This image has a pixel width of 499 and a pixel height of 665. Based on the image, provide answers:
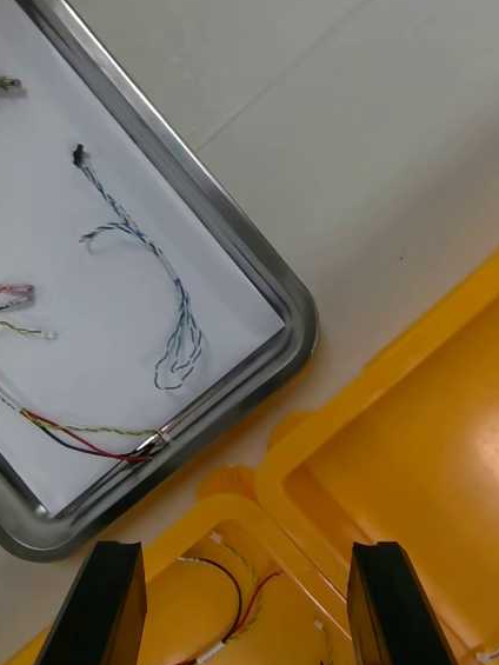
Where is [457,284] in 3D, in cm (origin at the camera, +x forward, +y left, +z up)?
(30.4, -13.6, 3.2)

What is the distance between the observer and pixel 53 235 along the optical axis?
1.013 feet

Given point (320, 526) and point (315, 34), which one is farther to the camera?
point (315, 34)

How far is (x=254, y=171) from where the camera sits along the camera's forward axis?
30.3 centimetres

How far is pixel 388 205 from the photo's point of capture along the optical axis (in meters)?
0.301

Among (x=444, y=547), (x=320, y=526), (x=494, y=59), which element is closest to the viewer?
(x=320, y=526)

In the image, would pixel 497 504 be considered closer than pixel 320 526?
No

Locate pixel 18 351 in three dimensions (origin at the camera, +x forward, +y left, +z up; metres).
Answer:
(0.316, 0.158, -0.013)

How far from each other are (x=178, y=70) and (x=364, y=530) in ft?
1.086

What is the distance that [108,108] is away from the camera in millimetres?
298

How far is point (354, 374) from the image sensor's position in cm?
31.1

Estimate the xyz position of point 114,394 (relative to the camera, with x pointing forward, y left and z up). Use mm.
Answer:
(316, 92, -42)

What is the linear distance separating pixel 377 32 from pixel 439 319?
19.2cm

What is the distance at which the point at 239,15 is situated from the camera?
0.967 ft

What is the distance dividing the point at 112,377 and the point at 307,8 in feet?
0.890

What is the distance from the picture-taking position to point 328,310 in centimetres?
30.8

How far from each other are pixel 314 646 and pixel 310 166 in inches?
13.02

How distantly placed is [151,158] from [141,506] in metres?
0.236

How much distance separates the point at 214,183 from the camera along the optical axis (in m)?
0.271

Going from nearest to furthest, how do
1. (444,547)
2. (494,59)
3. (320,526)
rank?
1. (320,526)
2. (494,59)
3. (444,547)

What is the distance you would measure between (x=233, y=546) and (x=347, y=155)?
27.4 centimetres

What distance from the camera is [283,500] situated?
0.826ft
